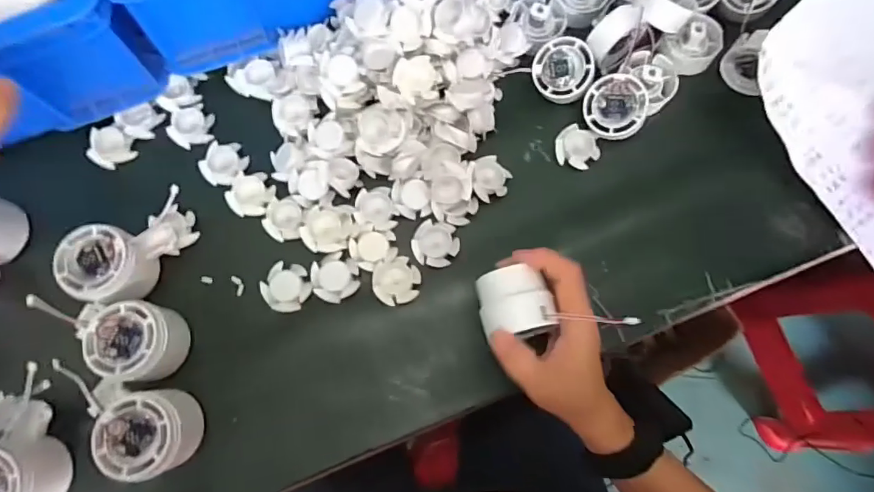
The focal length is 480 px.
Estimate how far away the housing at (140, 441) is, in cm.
36.0
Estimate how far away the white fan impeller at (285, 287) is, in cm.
41.8
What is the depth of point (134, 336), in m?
0.36
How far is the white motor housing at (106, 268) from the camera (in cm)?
39.7
